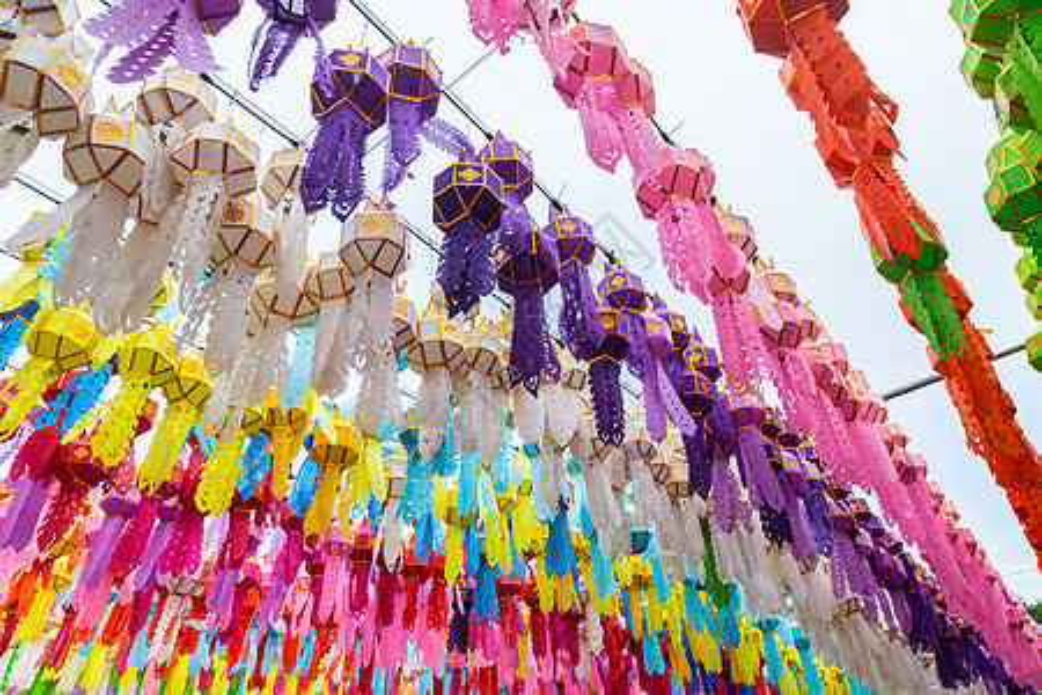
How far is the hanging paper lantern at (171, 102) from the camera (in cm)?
217.0
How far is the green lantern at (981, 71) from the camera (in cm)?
192.6
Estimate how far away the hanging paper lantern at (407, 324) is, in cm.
299.7
